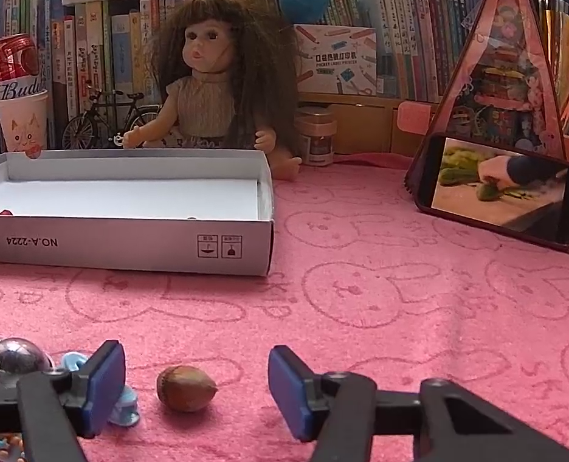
Q1. From the camera's point of view, is the phone at column 504, row 196 more than 53 centimeters away? (Y/N)
A1. N

Q2. From the camera's point of view, is the doll at column 213, row 81 more than 70 centimeters away? (Y/N)
A2. N

Q3. From the camera's point of view, is the surface at column 181, row 247 more than 40 centimeters away? (Y/N)
A3. N

Q4. From the camera's point of view, is the brown nut at column 186, row 389 more than 25 centimeters away? (Y/N)
A4. N

Q5. From the camera's point of view, is the grey cardboard tray at column 85, row 245 more than 17 centimeters away? (Y/N)
A5. Y

Q6. From the camera's point of view, is the paper cup at column 19, row 105 more than 26 centimeters away? (Y/N)
A6. Y

